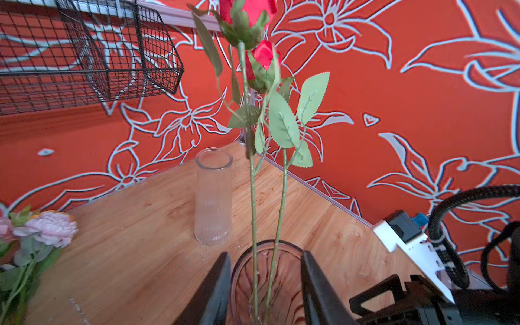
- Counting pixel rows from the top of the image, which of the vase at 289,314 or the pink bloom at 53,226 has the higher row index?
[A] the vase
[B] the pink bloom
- A
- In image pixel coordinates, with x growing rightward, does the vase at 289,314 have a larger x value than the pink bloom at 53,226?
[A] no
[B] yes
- B
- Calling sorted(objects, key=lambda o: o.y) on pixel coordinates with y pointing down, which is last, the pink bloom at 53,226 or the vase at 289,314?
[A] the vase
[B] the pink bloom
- A
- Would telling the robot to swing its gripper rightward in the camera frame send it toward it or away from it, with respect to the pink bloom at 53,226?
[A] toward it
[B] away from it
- B
